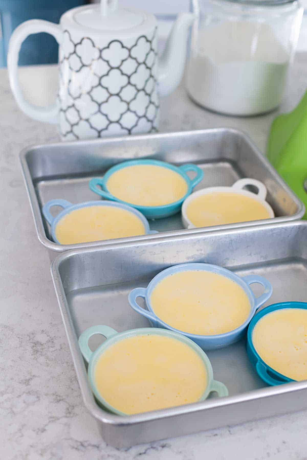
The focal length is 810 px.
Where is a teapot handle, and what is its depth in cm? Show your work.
Location: (13, 67)
Endpoints: (27, 21), (34, 118)
Apparent size = sqrt((34 - 27)**2 + (118 - 21)**2) = 97 px
Physical size ~ 12.5 cm
Depth = focal length * physical size / apparent size = 810 * 12.5 / 97 = 104.4 cm
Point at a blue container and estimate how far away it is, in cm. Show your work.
Location: (197, 337)
Endpoints: (129, 301), (263, 303)
Apparent size = sqrt((263 - 129)**2 + (303 - 301)**2) = 134 px
Physical size ~ 14.5 cm
Depth = focal length * physical size / apparent size = 810 * 14.5 / 134 = 87.6 cm
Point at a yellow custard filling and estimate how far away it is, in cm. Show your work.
Location: (149, 374)
Endpoints: (94, 375), (206, 372)
Apparent size = sqrt((206 - 94)**2 + (375 - 372)**2) = 112 px
Physical size ~ 11.0 cm
Depth = focal length * physical size / apparent size = 810 * 11.0 / 112 = 79.6 cm
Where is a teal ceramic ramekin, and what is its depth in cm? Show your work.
Location: (131, 333)
Endpoints: (78, 344), (223, 384)
Apparent size = sqrt((223 - 78)**2 + (384 - 344)**2) = 150 px
Physical size ~ 15.1 cm
Depth = focal length * physical size / apparent size = 810 * 15.1 / 150 = 81.5 cm
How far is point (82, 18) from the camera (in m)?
1.030
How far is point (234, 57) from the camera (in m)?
1.195
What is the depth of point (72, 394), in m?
0.810
